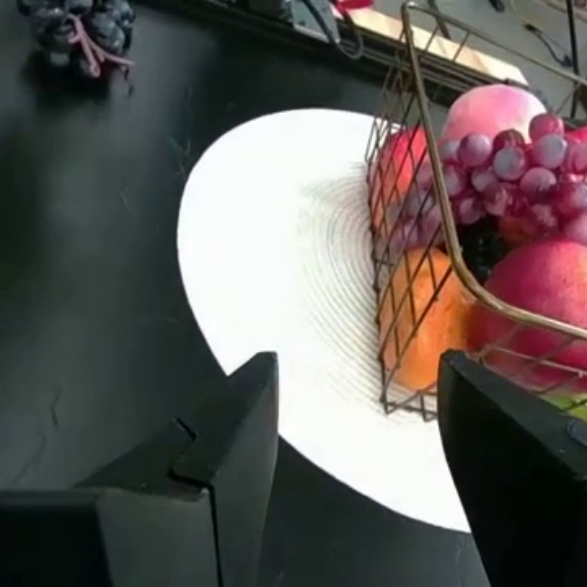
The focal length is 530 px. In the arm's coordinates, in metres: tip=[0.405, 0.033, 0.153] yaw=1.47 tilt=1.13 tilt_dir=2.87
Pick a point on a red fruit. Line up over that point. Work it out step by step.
Red fruit: pixel (556, 278)
Spot straight below the gripper: (214, 571)
Offset right in the picture: about 0.122 m
Offset up in the picture: about 0.109 m
Picture right, in the arm's axes = (cos(yaw), sin(yaw)) = (cos(1.47), sin(1.47)) = (0.101, 0.995)
Picture up, in the arm's axes = (-sin(yaw), cos(yaw)) = (-0.995, 0.101)
Move = offset right * picture right + offset up * picture up = 0.122 * (0.101, 0.995) + 0.109 * (-0.995, 0.101) = (-0.096, 0.132) m
New position = tip + move = (0.405, 0.033) + (-0.096, 0.132) = (0.309, 0.165) m
Length of the move = sqrt((-0.096)^2 + 0.132^2) = 0.163 m
Lined up to begin with (within 0.02 m)? 0.163 >= 0.02, so no
